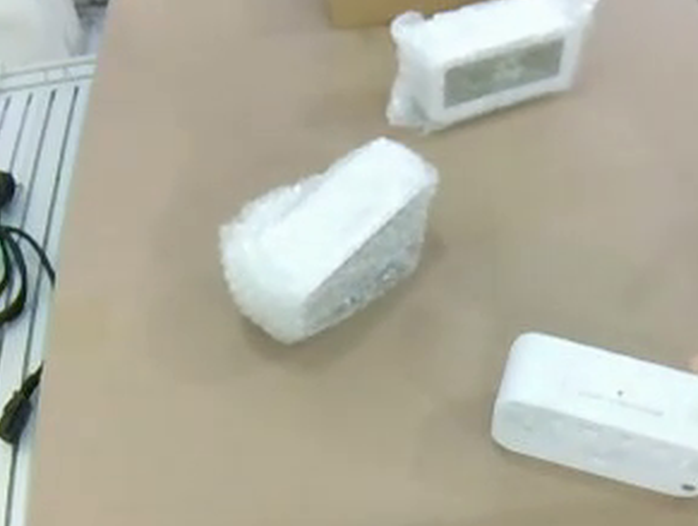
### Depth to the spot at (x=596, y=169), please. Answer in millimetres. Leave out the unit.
678

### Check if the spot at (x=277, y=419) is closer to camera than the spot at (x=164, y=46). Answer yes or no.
Yes

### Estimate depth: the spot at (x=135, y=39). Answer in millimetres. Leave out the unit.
830

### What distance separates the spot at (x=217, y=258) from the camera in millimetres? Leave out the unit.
648

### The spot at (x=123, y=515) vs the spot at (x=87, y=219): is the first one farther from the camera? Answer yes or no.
No

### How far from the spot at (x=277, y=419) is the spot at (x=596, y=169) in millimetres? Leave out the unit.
323

